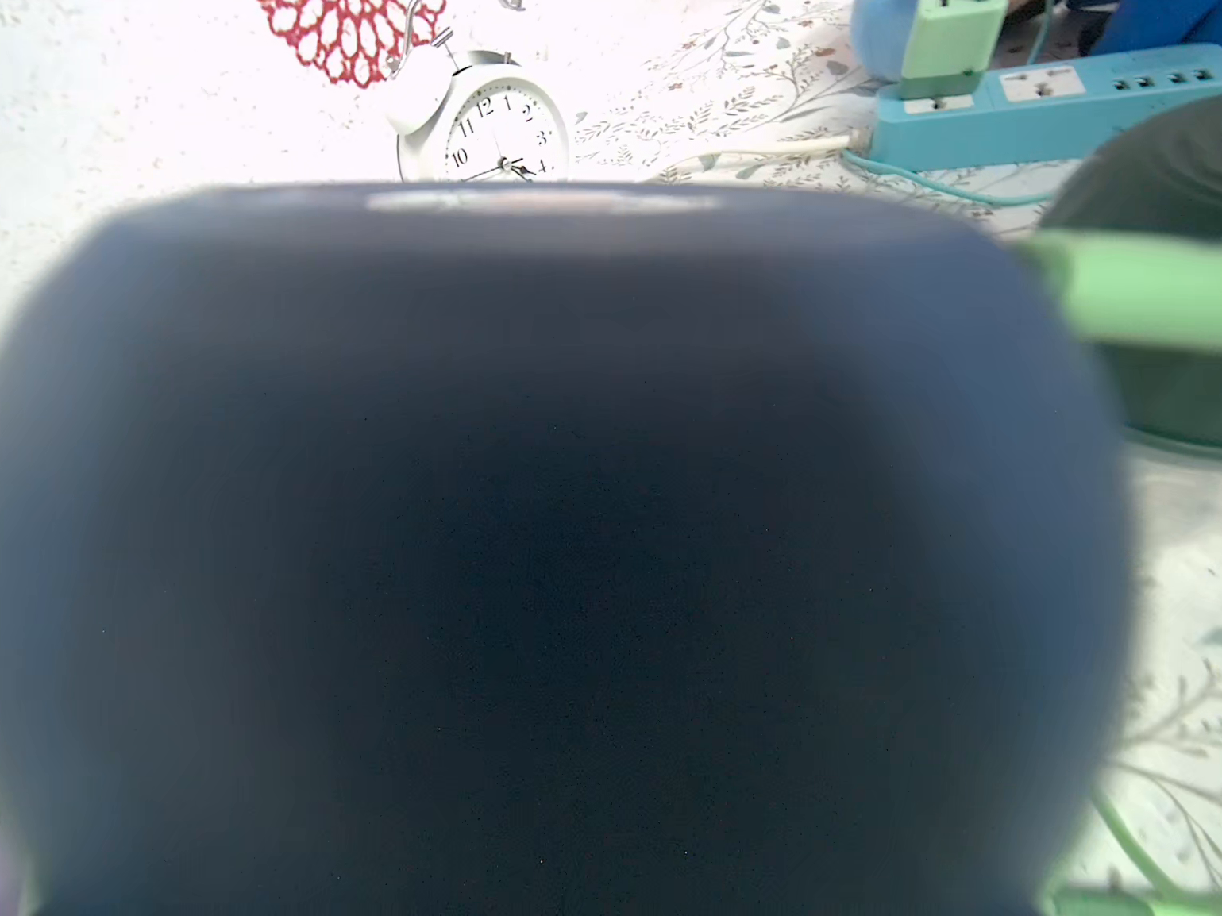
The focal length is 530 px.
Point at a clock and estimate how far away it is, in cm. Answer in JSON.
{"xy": [471, 110], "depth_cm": 30.3}
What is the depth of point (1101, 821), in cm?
14.2
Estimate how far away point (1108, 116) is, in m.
0.278
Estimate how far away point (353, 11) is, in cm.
43.1
